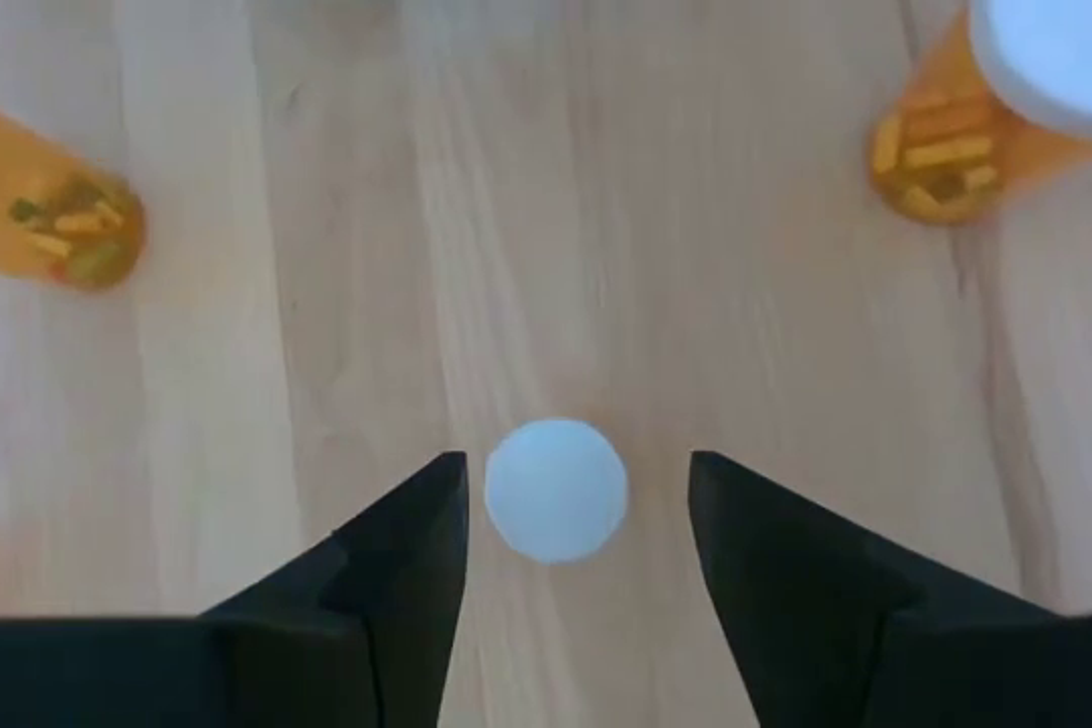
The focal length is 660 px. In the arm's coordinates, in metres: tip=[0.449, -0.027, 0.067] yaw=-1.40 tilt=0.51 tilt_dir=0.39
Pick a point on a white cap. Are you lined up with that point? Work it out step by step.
White cap: at (559, 488)
Where the gripper would land: (586, 483)
Error right in the picture: about -0.005 m
Error up in the picture: about -0.001 m
Picture right, in the arm's axes = (cos(yaw), sin(yaw)) = (cos(-1.40), sin(-1.40)) = (0.170, -0.985)
Picture up, in the arm's axes = (-sin(yaw), cos(yaw)) = (0.985, 0.170)
Move = error right * picture right + error up * picture up = -0.005 * (0.170, -0.985) + (-0.001) * (0.985, 0.170) = (-0.002, 0.005) m
Goal = tip + move = (0.449, -0.027) + (-0.002, 0.005) = (0.447, -0.022) m
Distance to move = sqrt((-0.002)^2 + 0.005^2) = 0.005 m
Lined up (within 0.02 m)? 0.005 < 0.02, so yes
